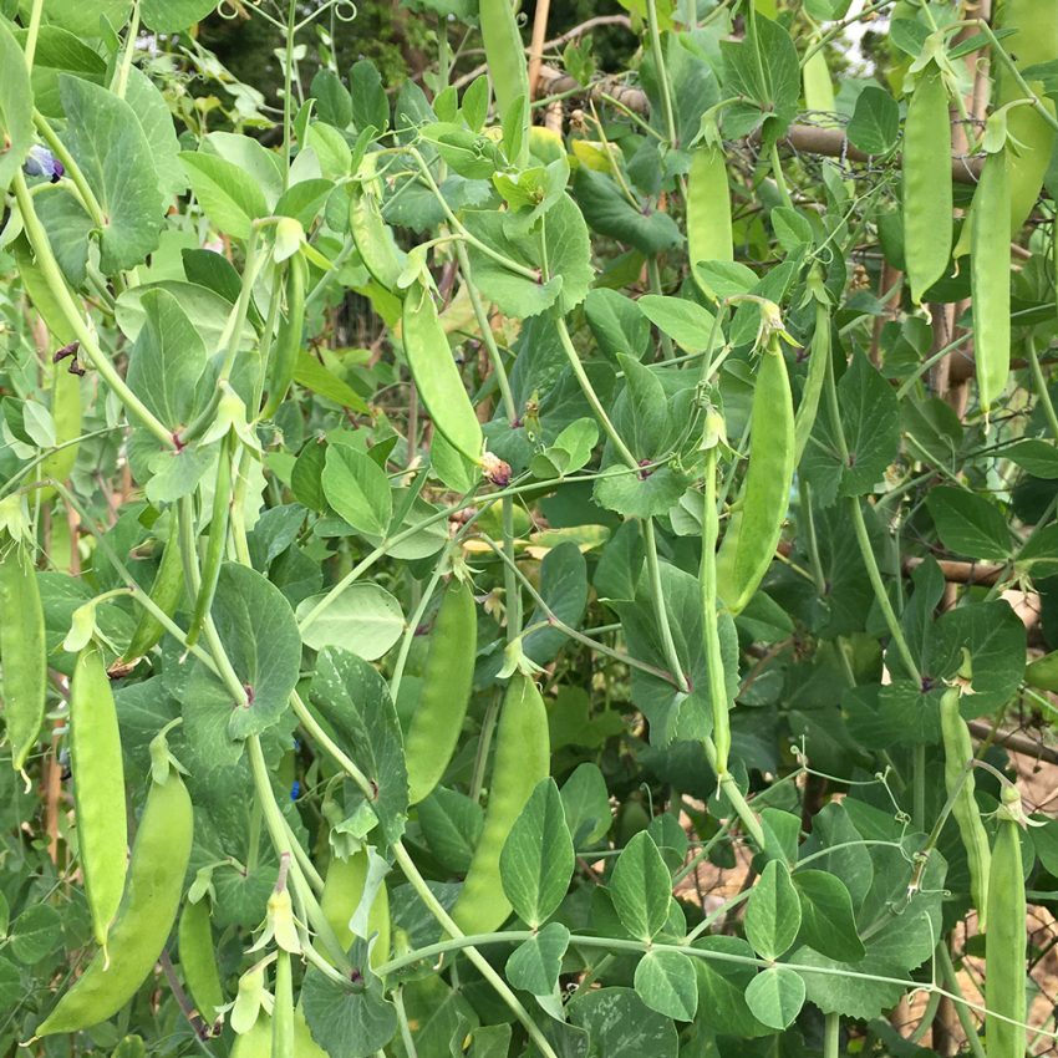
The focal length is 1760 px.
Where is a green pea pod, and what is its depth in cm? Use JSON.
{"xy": [97, 789], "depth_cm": 44.0}
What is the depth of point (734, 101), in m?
0.59
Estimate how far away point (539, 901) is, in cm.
48.7
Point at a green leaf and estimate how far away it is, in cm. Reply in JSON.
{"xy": [113, 171], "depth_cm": 47.2}
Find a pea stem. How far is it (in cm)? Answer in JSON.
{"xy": [76, 315], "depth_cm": 43.2}
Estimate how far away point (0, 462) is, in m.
0.61
